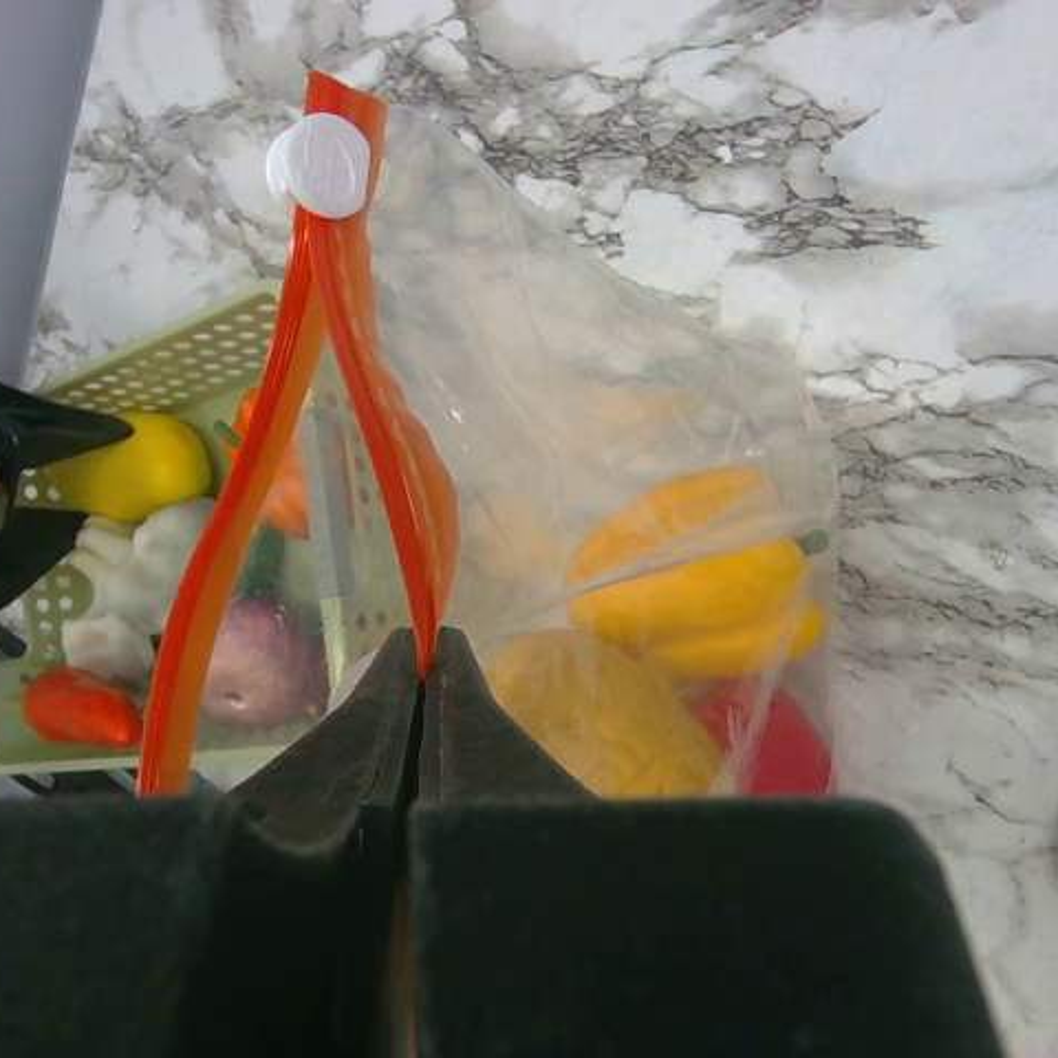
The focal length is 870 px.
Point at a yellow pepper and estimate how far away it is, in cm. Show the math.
Position in the image: (148, 472)
Edges: (59, 495), (198, 438)
Apparent size = √((198 - 59)² + (495 - 438)²) = 150 px
Actual size ≈ 8.5 cm
Depth = focal length · actual size / apparent size = 870 · 8.5 / 150 = 49.3 cm
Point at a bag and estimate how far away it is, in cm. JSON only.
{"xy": [609, 474], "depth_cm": 35.2}
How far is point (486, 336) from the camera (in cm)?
39.9
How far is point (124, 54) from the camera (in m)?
0.565
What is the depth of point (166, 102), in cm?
54.3
